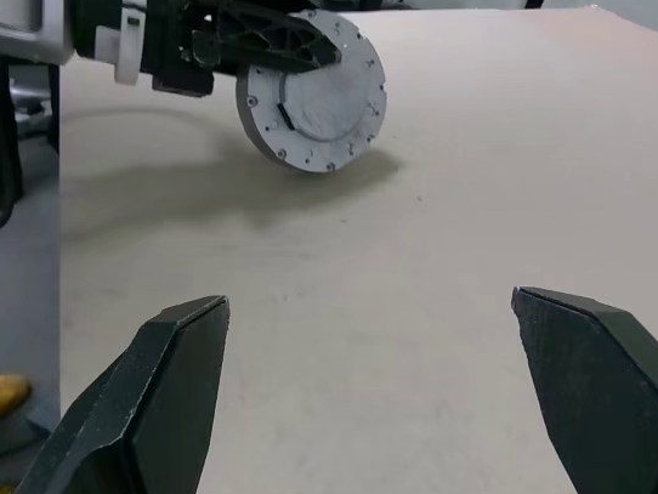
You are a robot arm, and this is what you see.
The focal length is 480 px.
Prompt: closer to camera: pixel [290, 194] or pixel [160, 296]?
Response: pixel [160, 296]

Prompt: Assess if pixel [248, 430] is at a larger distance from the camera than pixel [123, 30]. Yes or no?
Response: no

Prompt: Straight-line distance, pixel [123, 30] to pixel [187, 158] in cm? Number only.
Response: 10.3

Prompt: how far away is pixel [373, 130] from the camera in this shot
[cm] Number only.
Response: 29.5

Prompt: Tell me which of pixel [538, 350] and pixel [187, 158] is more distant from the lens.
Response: pixel [187, 158]

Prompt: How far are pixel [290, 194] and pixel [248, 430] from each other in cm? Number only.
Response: 15.0

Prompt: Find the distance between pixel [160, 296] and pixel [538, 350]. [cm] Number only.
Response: 17.0

